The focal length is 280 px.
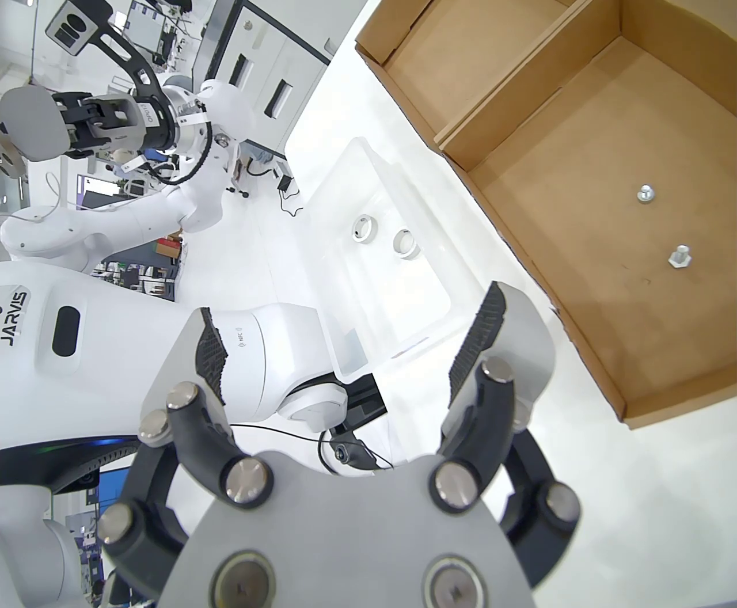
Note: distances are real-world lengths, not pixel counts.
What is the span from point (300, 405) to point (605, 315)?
49.4 cm

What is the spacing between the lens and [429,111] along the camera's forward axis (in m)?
0.41

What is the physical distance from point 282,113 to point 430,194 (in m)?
0.81

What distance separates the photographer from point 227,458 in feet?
0.20

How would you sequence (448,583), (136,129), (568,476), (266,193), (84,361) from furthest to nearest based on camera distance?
(266,193) > (84,361) > (136,129) > (568,476) > (448,583)

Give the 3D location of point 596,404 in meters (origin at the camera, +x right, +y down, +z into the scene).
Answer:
(0.229, 0.104, 0.244)

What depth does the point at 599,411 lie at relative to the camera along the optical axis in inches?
9.52

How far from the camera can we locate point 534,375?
2.92 inches

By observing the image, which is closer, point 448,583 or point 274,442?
point 448,583

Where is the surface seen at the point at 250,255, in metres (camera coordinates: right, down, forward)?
(-0.970, -0.356, 2.548)

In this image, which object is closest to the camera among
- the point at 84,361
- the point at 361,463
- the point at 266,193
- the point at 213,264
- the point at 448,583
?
the point at 448,583

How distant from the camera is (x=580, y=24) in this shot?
0.23 metres

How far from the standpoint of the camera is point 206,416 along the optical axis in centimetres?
7.4

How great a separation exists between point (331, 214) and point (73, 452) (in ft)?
1.56

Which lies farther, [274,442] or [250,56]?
[274,442]

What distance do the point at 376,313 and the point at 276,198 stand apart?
211.7cm

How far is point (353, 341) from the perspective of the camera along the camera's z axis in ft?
1.38

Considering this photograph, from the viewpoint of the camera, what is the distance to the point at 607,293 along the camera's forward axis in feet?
0.80

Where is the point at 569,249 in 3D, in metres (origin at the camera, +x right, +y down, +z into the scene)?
(0.220, -0.046, 0.269)

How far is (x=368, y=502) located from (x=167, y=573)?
0.04 m

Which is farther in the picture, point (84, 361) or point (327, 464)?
point (327, 464)

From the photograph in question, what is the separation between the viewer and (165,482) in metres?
0.07

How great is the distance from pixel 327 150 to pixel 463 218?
1.244ft
